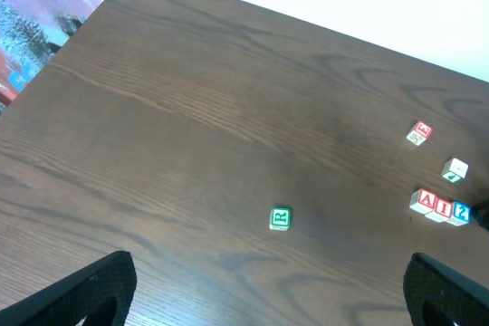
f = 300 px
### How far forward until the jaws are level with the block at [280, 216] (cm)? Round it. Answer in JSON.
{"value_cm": 32}

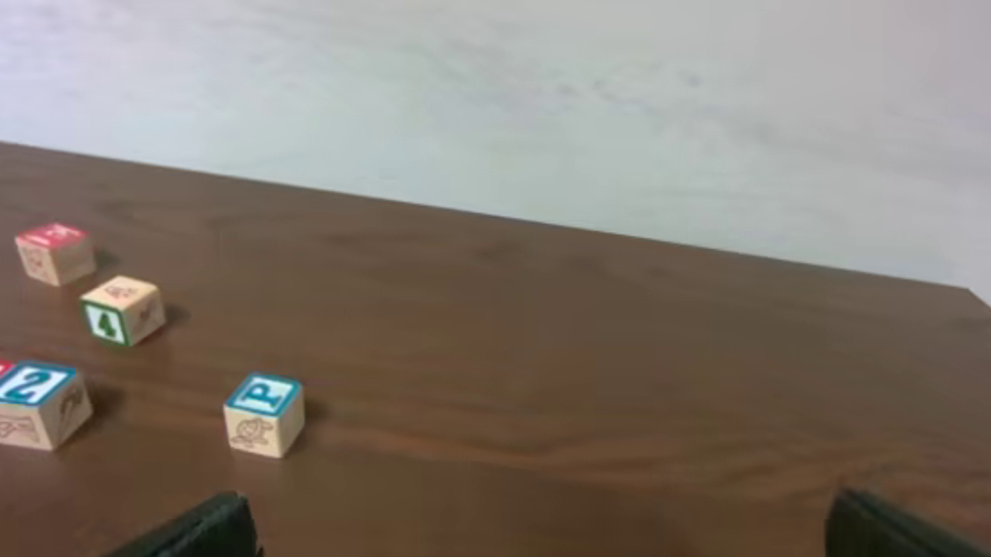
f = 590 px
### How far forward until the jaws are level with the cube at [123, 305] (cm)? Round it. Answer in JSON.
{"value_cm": 25}

